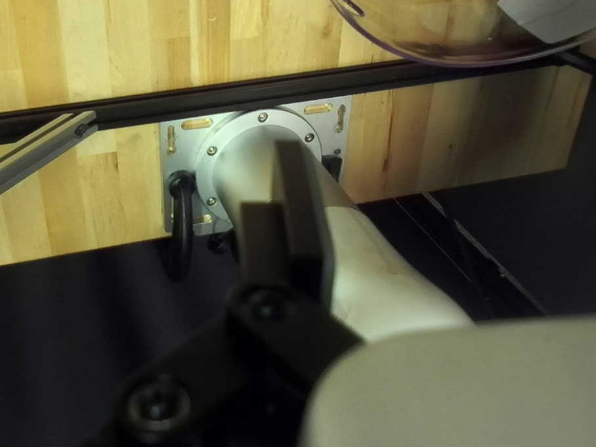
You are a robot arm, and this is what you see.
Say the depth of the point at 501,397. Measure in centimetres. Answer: Estimated at 7.4 centimetres.
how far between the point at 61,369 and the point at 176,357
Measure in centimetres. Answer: It comes to 77.5 centimetres.
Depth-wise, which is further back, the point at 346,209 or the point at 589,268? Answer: That would be the point at 589,268.
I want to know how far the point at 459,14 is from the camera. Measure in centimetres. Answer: About 66.1 centimetres from the camera.
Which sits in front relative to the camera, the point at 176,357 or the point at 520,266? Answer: The point at 176,357 is the nearer one.
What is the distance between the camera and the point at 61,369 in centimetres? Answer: The depth is 81.2 centimetres.
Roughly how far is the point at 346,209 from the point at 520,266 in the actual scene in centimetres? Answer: They're about 47.1 centimetres apart.
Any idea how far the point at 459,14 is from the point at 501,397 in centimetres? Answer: I get 63.7 centimetres.
